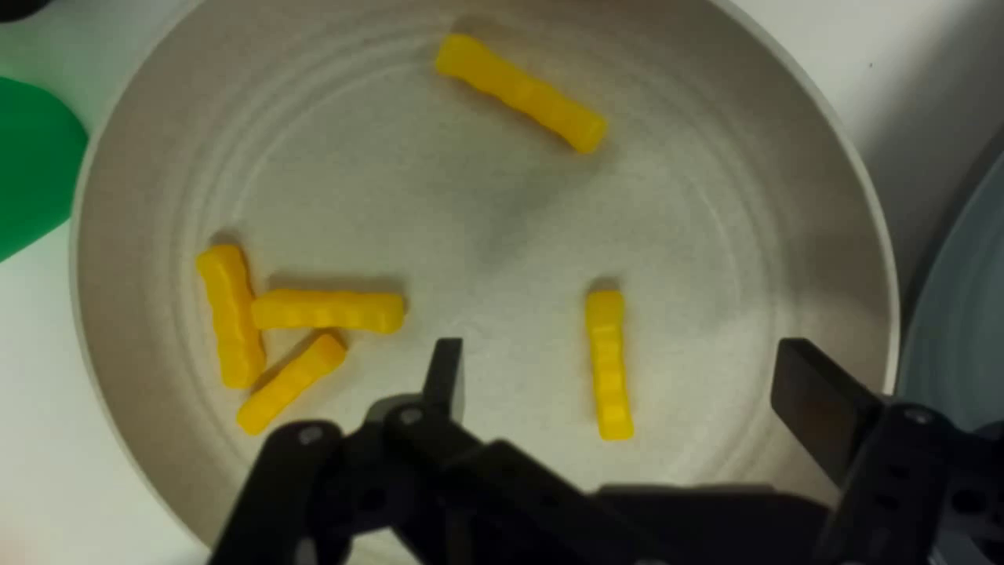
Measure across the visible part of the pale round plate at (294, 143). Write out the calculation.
True span ~ 24.0 cm
Opposite edges: (77, 281), (883, 222)
Span in pixels = sqrt((883 - 77)**2 + (281 - 222)**2) = 808 px
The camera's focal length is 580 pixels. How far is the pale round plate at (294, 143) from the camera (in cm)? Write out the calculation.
Distance from the camera = focal length * true span / span in pixels = 580 * 24.0 / 808 = 17.2 cm
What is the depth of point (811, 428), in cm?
13.9
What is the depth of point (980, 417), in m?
0.187
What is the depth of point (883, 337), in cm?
15.5
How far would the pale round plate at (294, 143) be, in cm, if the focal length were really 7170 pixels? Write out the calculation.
Distance from the camera = focal length * true span / span in pixels = 7170 * 24.0 / 808 = 213.0 cm
